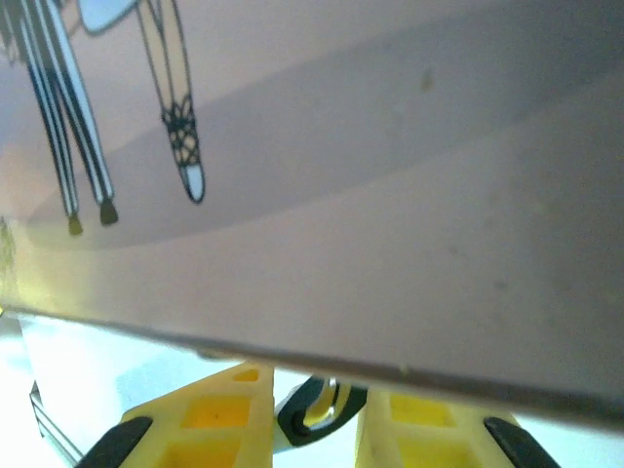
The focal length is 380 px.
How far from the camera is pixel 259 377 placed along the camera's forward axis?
0.251ft

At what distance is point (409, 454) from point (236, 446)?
2.6cm

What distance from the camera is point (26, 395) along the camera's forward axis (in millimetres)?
587

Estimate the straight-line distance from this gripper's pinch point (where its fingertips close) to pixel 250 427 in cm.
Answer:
3.6

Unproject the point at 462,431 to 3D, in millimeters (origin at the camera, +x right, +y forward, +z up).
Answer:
(24, 59, -31)

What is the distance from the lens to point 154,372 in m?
0.274

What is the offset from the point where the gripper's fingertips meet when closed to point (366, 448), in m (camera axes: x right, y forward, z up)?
(0.007, -0.037, 0.002)

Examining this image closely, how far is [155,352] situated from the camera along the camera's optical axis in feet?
0.869

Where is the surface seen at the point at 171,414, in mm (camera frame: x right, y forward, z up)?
(-23, 63, -30)

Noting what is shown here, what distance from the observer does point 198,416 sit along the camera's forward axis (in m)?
0.065

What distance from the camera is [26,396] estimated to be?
1.927 ft

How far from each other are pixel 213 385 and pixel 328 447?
0.122 m

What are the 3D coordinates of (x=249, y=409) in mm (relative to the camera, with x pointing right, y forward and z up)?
(-11, 66, -30)

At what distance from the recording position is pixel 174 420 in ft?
0.202

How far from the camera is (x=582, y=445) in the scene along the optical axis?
0.104 m

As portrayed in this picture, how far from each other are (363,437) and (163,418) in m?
0.032

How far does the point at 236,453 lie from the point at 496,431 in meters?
0.040

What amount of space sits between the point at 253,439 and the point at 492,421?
1.51 inches

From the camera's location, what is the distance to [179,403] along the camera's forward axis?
0.219 ft
